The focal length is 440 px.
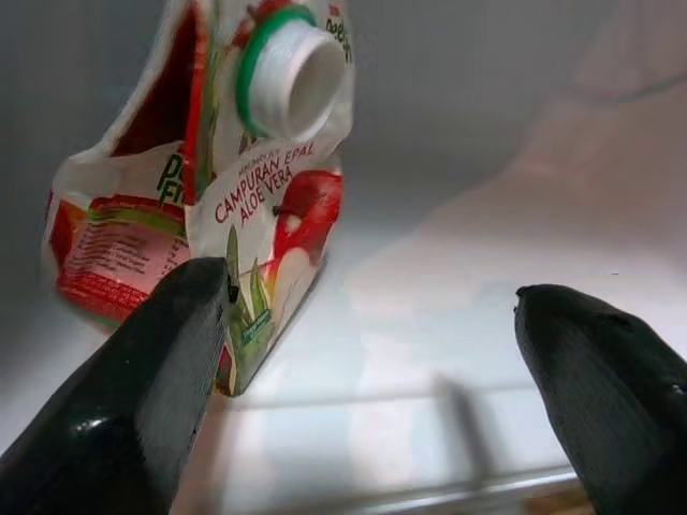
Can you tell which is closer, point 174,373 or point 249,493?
point 174,373

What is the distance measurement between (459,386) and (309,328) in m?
0.064

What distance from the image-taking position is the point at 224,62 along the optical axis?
79mm

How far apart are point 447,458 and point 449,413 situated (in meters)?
0.017

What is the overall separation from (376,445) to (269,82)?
11.6cm

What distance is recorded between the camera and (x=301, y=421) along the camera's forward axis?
0.458 feet

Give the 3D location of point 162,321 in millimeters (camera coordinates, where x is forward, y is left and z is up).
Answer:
(70, 29, -11)

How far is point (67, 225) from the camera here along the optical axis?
0.114m

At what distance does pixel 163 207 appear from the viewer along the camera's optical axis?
0.107 meters

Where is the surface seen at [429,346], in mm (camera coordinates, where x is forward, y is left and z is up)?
(182, -37, -39)

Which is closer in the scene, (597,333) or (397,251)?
(597,333)

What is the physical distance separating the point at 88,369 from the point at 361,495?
10.0cm

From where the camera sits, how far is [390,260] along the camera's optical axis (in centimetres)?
21.8

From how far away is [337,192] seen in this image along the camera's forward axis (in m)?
0.159

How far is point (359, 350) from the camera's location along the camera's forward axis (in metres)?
0.168

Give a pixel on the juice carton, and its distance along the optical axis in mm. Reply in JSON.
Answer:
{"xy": [232, 203], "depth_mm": 103}

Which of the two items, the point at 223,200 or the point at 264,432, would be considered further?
the point at 264,432

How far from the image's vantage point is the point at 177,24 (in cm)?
7.2
